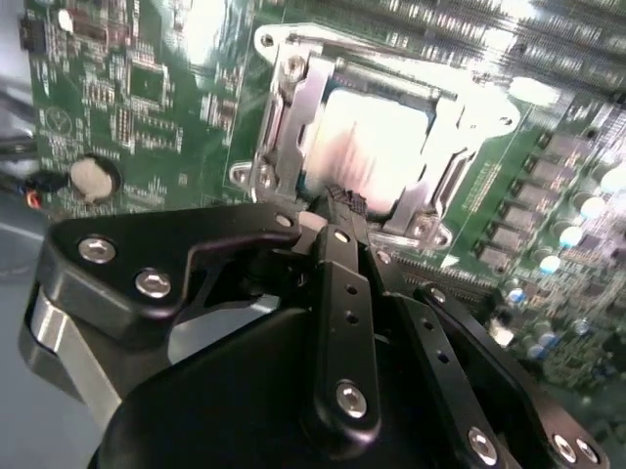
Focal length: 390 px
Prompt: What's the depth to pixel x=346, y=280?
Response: The camera is 0.095 meters from pixel x=346, y=280.

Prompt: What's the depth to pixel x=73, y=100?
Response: The camera is 0.165 meters from pixel x=73, y=100.

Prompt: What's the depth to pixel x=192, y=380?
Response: The camera is 0.061 meters from pixel x=192, y=380.

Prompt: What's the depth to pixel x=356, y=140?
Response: The camera is 0.149 meters from pixel x=356, y=140.

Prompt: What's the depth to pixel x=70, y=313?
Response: The camera is 0.068 meters from pixel x=70, y=313.

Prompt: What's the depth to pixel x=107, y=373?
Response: The camera is 0.062 meters from pixel x=107, y=373.

